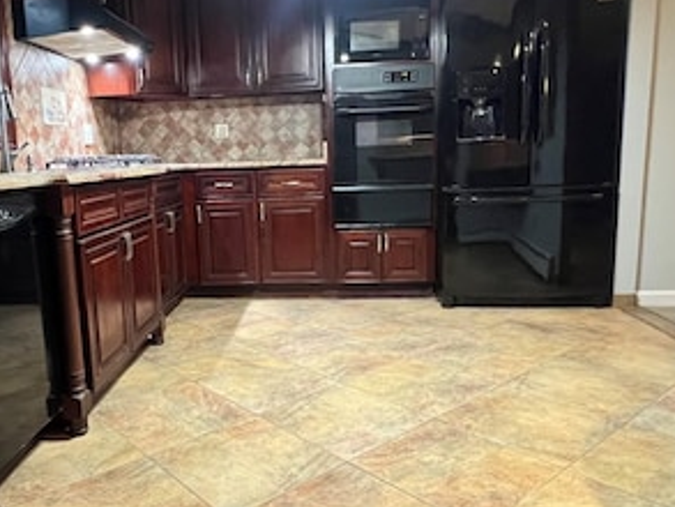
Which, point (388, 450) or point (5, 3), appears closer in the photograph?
point (388, 450)

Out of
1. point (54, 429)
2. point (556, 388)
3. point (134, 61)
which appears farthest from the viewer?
point (134, 61)

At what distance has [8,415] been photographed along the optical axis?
1.58 metres

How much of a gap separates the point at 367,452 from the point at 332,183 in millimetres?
2156

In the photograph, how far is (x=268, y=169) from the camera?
374 centimetres

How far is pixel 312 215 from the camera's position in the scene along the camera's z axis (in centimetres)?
383

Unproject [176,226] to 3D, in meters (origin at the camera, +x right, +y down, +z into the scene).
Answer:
(-1.04, -0.16, 3.59)

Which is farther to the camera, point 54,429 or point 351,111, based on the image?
point 351,111

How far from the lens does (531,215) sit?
3.61 metres

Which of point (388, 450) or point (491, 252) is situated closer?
point (388, 450)

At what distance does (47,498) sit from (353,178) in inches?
103

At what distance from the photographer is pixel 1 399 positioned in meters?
1.54

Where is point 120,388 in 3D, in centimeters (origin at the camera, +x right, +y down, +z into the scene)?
(-92, 56, 235)

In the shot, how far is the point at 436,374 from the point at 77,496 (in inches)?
59.7

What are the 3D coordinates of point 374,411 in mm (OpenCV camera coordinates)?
(109, 577, 2191)

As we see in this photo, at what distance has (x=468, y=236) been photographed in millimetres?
3633

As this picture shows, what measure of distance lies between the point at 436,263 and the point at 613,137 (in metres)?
1.19

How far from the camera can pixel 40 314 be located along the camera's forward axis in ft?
5.79

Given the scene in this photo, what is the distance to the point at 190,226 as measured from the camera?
3795 millimetres

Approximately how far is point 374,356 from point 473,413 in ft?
2.24

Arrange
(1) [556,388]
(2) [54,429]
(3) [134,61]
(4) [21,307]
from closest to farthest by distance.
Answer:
(4) [21,307], (2) [54,429], (1) [556,388], (3) [134,61]

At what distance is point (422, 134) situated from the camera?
3676 millimetres

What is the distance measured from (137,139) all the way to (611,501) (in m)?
3.60
